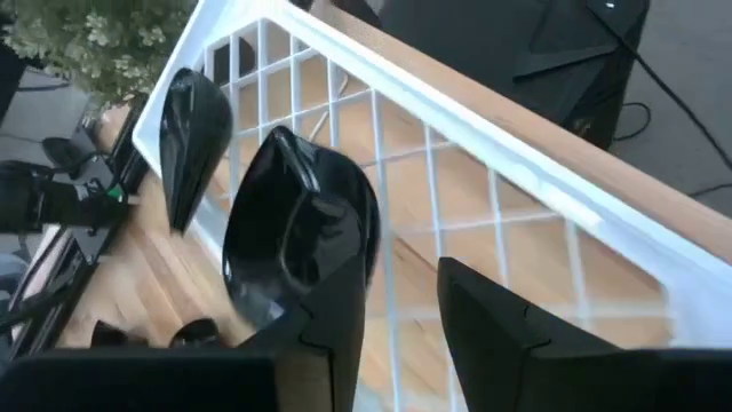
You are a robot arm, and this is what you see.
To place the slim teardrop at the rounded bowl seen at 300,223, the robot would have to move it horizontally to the right in the image.
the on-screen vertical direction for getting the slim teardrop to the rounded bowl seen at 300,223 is down
